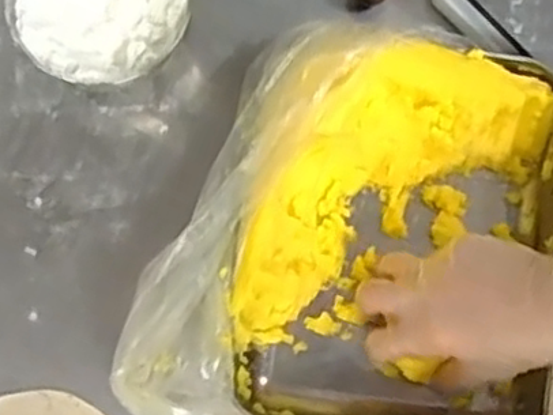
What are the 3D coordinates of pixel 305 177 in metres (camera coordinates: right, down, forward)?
(0.019, -0.019, 0.549)

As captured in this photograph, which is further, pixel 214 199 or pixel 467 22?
pixel 467 22

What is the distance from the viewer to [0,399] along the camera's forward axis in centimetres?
54.3

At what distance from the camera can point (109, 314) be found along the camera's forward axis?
0.558 metres

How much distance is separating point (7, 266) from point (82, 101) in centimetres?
12.3

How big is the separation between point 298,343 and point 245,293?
6.4cm

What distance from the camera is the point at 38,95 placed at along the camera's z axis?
590 mm

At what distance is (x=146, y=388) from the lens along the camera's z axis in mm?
496

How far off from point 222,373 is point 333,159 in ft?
0.524

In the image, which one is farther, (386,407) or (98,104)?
(98,104)

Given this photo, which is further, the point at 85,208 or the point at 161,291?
the point at 85,208

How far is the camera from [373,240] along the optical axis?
0.561 meters

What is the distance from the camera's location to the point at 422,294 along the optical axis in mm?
480

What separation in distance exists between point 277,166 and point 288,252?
2.32 inches

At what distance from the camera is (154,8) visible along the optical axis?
1.895ft

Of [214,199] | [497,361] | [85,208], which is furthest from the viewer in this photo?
[85,208]

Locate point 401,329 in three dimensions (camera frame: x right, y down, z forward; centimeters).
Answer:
(7.4, 7.2, 48.8)

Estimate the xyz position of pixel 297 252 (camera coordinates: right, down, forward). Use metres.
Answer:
(0.014, 0.029, 0.533)

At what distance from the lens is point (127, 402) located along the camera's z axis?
1.632ft

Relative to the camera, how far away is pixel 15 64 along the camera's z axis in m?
0.594

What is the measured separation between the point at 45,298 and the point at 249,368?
14.5 centimetres

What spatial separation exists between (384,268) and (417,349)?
5.7cm

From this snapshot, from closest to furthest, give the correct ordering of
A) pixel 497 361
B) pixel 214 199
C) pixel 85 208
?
pixel 497 361 < pixel 214 199 < pixel 85 208
